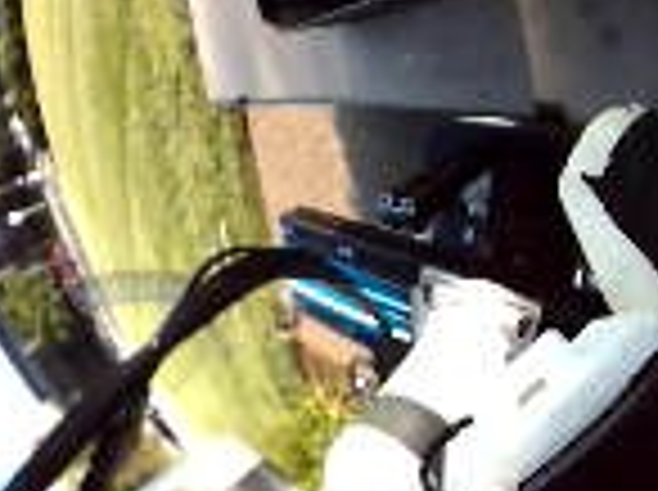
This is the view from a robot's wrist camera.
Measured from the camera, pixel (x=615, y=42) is 27 centimetres away.
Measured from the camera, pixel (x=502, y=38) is 36 centimetres away.
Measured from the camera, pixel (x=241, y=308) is 266 centimetres away.
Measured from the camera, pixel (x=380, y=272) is 42 centimetres away.
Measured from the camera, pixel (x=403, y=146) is 111 centimetres away.
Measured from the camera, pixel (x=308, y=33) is 54 centimetres away.
